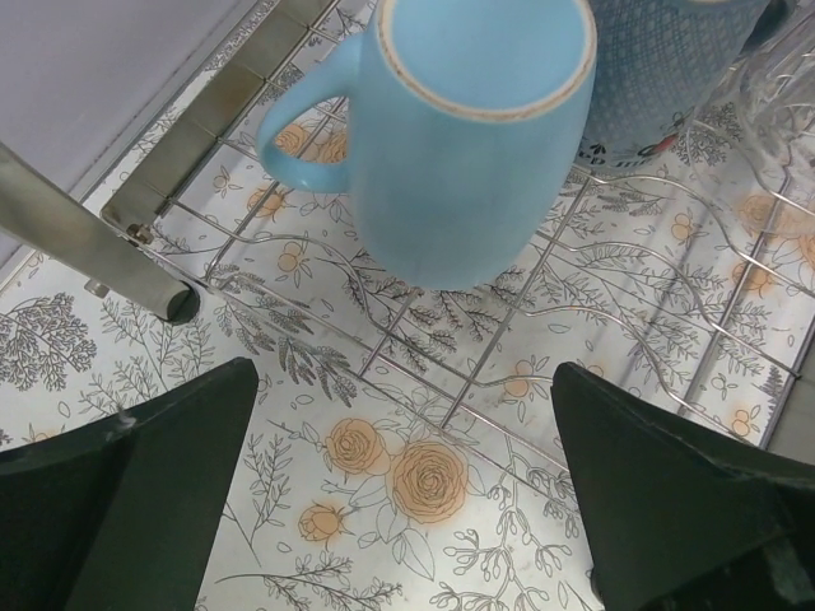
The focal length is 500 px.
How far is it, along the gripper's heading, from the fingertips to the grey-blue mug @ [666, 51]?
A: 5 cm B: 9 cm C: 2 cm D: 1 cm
B
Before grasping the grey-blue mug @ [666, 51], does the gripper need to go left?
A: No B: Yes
A
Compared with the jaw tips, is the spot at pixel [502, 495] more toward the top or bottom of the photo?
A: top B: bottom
B
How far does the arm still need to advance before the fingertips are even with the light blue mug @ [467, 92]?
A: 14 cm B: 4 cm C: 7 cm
B
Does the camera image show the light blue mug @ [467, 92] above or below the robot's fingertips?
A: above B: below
A
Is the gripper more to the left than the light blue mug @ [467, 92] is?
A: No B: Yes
B
